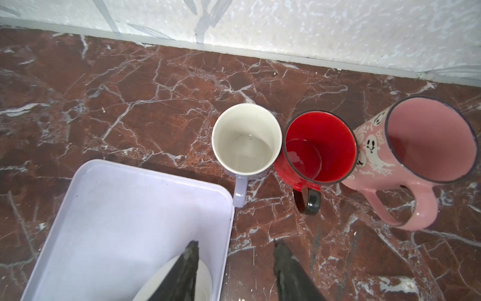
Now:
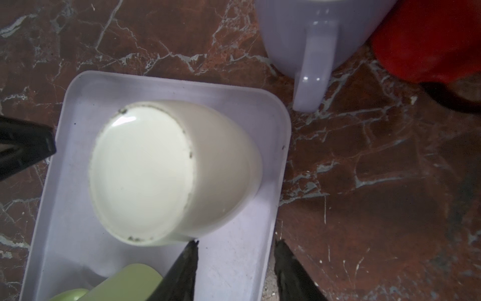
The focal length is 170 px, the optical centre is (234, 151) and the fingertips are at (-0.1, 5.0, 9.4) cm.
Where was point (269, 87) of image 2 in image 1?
[223, 181]
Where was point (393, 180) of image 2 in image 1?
[286, 237]
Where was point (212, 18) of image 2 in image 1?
[191, 134]
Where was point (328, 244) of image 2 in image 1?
[255, 278]
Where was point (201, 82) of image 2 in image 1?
[182, 177]
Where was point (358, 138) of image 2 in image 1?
[269, 213]
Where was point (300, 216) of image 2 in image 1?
[240, 261]
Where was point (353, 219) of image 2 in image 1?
[268, 261]
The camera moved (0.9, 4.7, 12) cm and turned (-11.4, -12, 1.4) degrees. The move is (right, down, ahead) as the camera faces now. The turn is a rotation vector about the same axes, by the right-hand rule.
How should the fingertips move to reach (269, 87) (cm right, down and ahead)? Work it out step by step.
In image 1: (223, 181)
Lens distortion: small, but non-square pixels can throw off triangulation
Estimated depth ≈ 16.3 cm
Right of the camera ≈ 3.4 cm
Down from the camera ≈ -5.7 cm
Offset = (right, down, depth) - fingertips = (3.4, -5.7, 16.3) - (-0.1, 5.0, 9.4) = (3.5, -10.7, 6.9) cm
Would closing now pinch that exact spot? no
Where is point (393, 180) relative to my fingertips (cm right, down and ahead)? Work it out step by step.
In image 1: (286, 237)
Lens distortion: small
Corrected for the turn = (286, 237) rotated by (11.4, 12, -1.4) degrees = (324, 202)
Parallax in x = 324 - 393 = -69 px
Pixels from centre = 324 - 234 = 90 px
Depth = (focal length · move right - pixels from centre · move ahead) / parallax = (170 · 0.9 - 90 · 12) / (-69) = (153 - 1080) / (-69) = -927 / (-69) = 13.4 cm
Right of the camera ≈ 12.7 cm
Down from the camera ≈ 2.1 cm
Offset = (right, down, depth) - fingertips = (12.7, 2.1, 13.4) - (-0.1, 5.0, 9.4) = (12.8, -2.9, 4.0) cm
Would closing now pinch that exact spot? no
